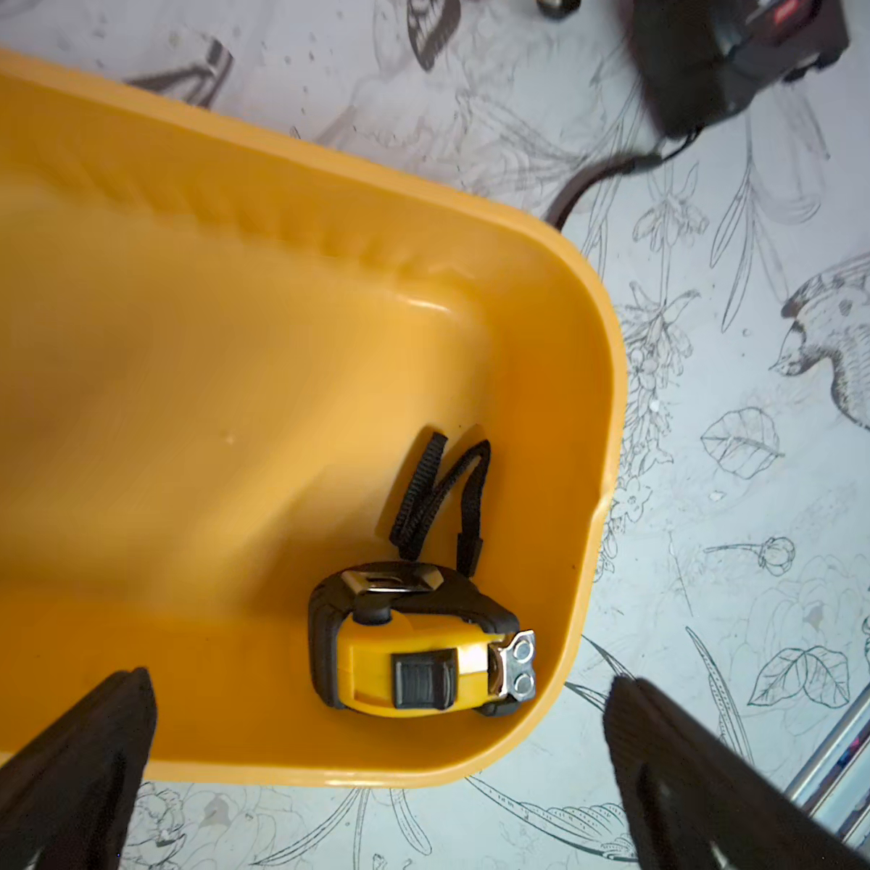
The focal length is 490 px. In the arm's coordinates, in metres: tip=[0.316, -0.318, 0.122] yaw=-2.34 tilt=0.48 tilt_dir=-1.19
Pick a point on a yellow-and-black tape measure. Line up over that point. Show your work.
Yellow-and-black tape measure: pixel (418, 647)
Going straight down, the gripper lands at: (340, 572)
Gap right in the image ≈ 0.020 m
Gap up in the image ≈ -0.013 m
Image right, in the arm's axes = (cos(yaw), sin(yaw)) = (cos(-2.34), sin(-2.34)) = (-0.696, -0.718)
Image up, in the arm's axes = (-sin(yaw), cos(yaw)) = (0.718, -0.696)
Move = gap right * image right + gap up * image up = 0.020 * (-0.696, -0.718) + (-0.013) * (0.718, -0.696) = (-0.023, -0.005) m
Target = tip + move = (0.316, -0.318) + (-0.023, -0.005) = (0.293, -0.323) m
Length of the move = sqrt((-0.023)^2 + (-0.005)^2) = 0.024 m
Lined up before the move (within 0.02 m)? 0.024 >= 0.02, so no
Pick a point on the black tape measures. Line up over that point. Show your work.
Black tape measures: pixel (726, 53)
Going straight down, the gripper lands at: (340, 572)
Gap right in the image ≈ 0.143 m
Gap up in the image ≈ 0.176 m
Image right, in the arm's axes = (cos(yaw), sin(yaw)) = (cos(-2.34), sin(-2.34)) = (-0.696, -0.718)
Image up, in the arm's axes = (-sin(yaw), cos(yaw)) = (0.718, -0.696)
Move = gap right * image right + gap up * image up = 0.143 * (-0.696, -0.718) + 0.176 * (0.718, -0.696) = (0.027, -0.225) m
Target = tip + move = (0.316, -0.318) + (0.027, -0.225) = (0.343, -0.543) m
Length of the move = sqrt(0.027^2 + (-0.225)^2) = 0.227 m
Lined up before the move (within 0.02 m)? 0.227 >= 0.02, so no
